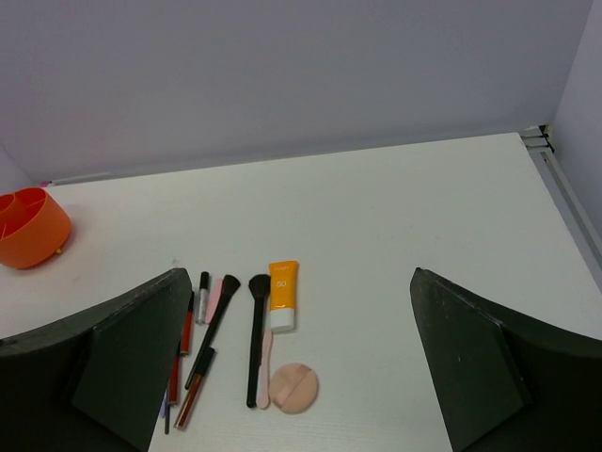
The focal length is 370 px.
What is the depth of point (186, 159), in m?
0.842
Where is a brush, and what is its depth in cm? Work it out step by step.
Position in the image: (260, 282)
Opposite edges: (257, 385), (259, 275)
Span in pixels = √((259 − 257)² + (385 − 275)²) = 110 px
Real span ≈ 15.6 cm
Distance = focal length × real span ÷ span in pixels = 370 × 15.6 ÷ 110 = 52.5 cm
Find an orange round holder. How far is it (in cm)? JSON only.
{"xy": [34, 223], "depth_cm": 65.1}
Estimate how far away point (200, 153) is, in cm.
82.5
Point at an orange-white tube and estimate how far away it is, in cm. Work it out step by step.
Position in the image: (283, 272)
Opposite edges: (270, 296), (294, 296)
Span in pixels = 294 − 270 = 24 px
Real span ≈ 3.5 cm
Distance = focal length × real span ÷ span in pixels = 370 × 3.5 ÷ 24 = 54.0 cm
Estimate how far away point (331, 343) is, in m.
0.478
